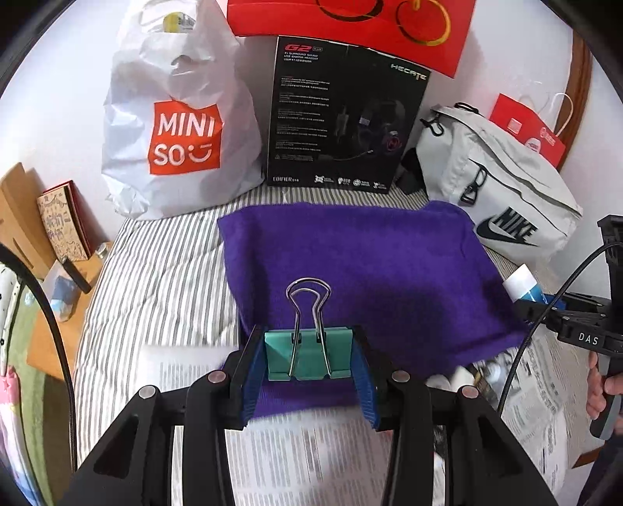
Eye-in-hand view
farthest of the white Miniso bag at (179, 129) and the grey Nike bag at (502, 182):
The grey Nike bag.
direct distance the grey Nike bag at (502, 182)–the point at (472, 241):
11.6 centimeters.
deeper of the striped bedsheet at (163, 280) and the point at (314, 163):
The point at (314, 163).
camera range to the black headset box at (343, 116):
27.4 centimeters.
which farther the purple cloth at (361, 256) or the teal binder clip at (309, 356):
The purple cloth.
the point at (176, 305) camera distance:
22.0 centimeters.
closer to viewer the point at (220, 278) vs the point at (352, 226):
The point at (220, 278).
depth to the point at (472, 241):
29.8 centimeters.
